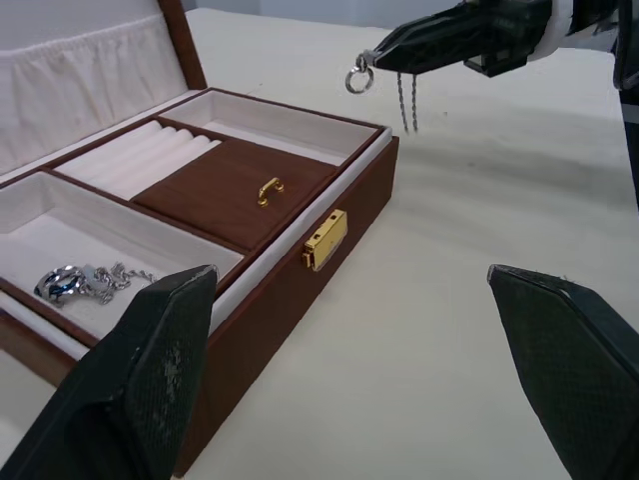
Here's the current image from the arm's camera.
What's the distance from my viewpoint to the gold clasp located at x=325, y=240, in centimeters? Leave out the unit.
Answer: 19.1
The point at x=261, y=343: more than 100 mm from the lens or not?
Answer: yep
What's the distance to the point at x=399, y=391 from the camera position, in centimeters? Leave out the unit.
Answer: 17.9
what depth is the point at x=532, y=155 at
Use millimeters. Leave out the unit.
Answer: 347
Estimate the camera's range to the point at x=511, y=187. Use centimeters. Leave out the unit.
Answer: 30.7
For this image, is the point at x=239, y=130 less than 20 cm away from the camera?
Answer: nope
